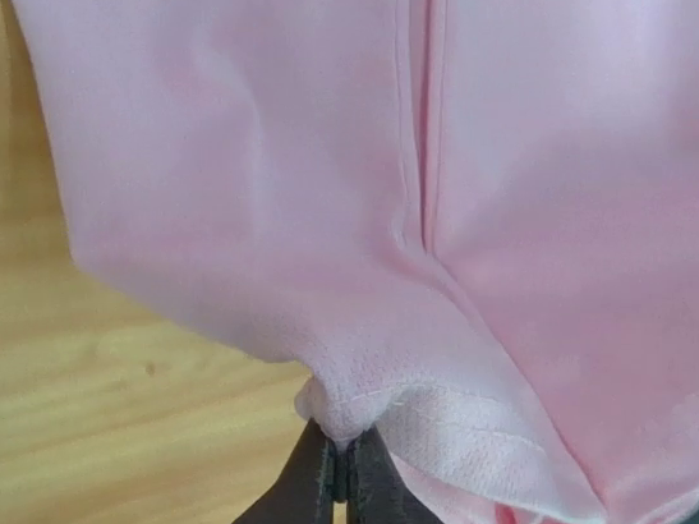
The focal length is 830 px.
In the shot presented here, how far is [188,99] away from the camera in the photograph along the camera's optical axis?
207 mm

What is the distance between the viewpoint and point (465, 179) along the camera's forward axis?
245mm

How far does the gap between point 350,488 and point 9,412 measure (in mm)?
144

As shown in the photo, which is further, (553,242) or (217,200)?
(553,242)

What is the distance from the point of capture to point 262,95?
21.5 cm

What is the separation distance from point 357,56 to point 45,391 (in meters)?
0.12

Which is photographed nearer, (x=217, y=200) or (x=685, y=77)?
(x=217, y=200)

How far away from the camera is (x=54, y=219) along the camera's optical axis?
0.688 feet

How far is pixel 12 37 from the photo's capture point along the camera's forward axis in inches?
7.66

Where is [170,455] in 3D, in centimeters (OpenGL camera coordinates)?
(-5.3, -5.8, -24.2)

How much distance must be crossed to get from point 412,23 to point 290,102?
0.135 feet

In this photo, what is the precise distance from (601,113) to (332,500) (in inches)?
7.67

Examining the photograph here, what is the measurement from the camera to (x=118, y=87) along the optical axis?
0.20 metres

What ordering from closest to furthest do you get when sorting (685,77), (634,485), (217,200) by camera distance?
(634,485) < (217,200) < (685,77)

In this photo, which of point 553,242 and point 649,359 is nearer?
point 649,359

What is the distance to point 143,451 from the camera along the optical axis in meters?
0.24

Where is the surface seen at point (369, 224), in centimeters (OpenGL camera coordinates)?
(0.5, 1.0, -22.7)

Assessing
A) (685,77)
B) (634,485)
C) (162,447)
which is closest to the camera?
(634,485)

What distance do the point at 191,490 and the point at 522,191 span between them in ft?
0.44

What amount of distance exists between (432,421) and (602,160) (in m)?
0.14

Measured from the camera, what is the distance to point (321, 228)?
0.22 m

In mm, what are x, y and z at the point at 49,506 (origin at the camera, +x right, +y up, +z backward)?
(-85, -70, -230)

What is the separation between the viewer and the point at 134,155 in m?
0.20
